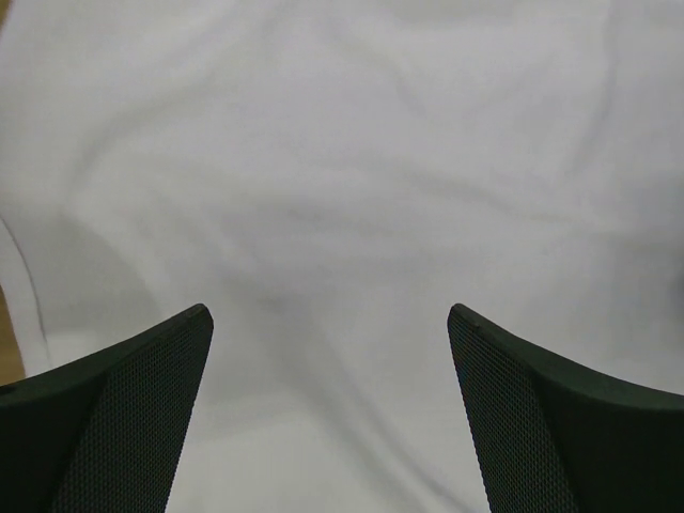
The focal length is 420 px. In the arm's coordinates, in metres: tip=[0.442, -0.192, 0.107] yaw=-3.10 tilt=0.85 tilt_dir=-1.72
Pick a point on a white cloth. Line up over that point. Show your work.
White cloth: pixel (328, 171)
Going straight down, the gripper lands at: (301, 288)
Offset right in the image ≈ 0.016 m
Offset up in the image ≈ 0.065 m
Image right, in the arm's axes = (cos(yaw), sin(yaw)) = (cos(-3.10), sin(-3.10)) = (-0.999, -0.042)
Image up, in the arm's axes = (-sin(yaw), cos(yaw)) = (0.042, -0.999)
Move = offset right * image right + offset up * image up = 0.016 * (-0.999, -0.042) + 0.065 * (0.042, -0.999) = (-0.013, -0.066) m
Target = tip + move = (0.442, -0.192) + (-0.013, -0.066) = (0.429, -0.258) m
Distance to move = sqrt((-0.013)^2 + (-0.066)^2) = 0.067 m
Lined up already (within 0.02 m)? 0.067 >= 0.02, so no
